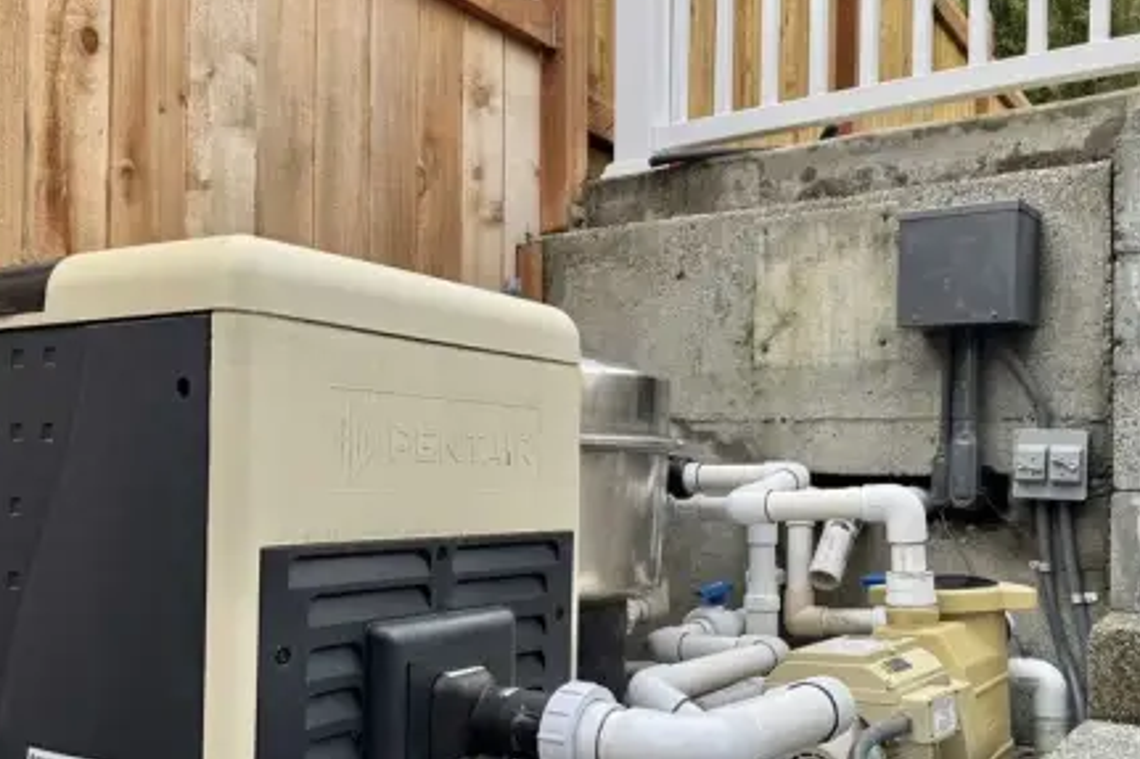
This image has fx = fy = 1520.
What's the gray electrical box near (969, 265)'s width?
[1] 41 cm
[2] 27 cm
[2] 27 cm
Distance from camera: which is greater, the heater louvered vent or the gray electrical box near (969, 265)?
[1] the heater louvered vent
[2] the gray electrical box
[2] the gray electrical box
